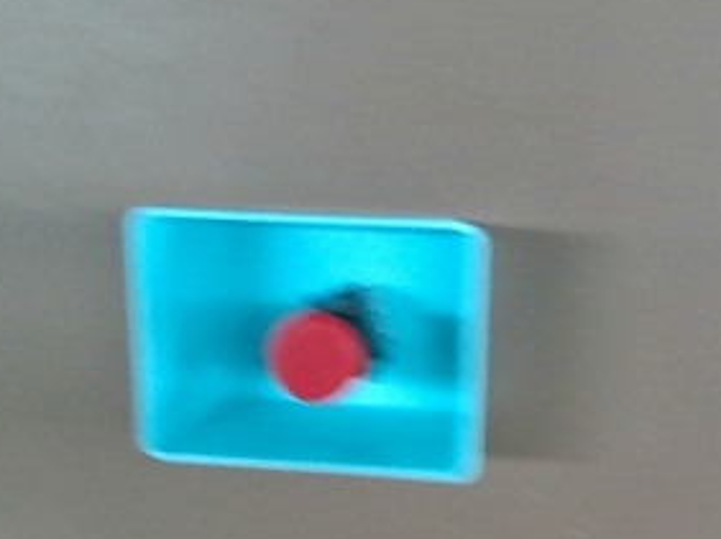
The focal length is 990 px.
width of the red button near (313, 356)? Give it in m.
around 0.037 m
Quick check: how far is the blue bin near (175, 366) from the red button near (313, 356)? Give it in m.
around 0.081 m
